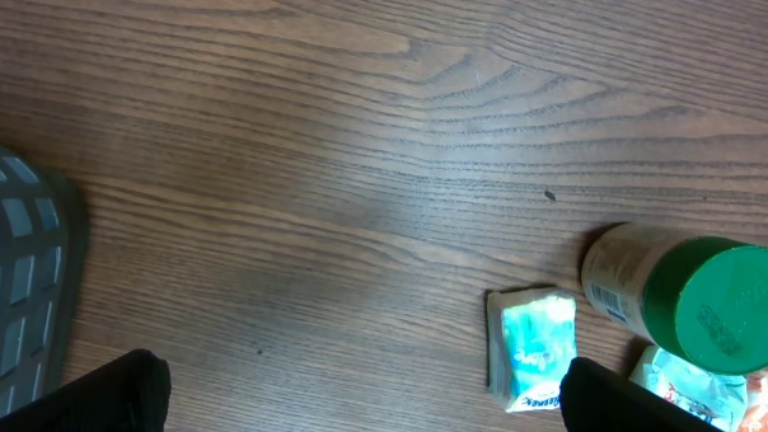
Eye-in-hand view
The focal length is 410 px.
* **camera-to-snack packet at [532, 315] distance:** 251 mm
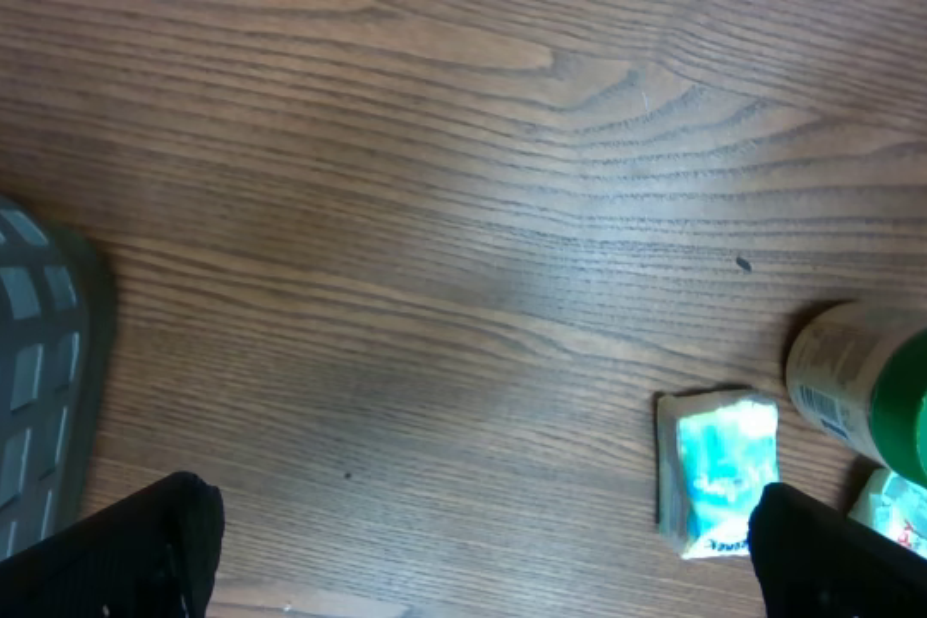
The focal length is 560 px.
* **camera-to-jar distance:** 201 mm
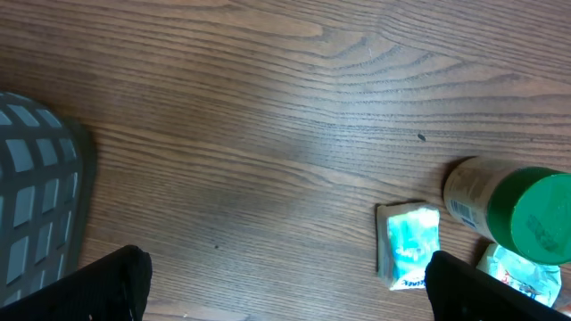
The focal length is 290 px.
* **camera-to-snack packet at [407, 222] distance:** 249 mm
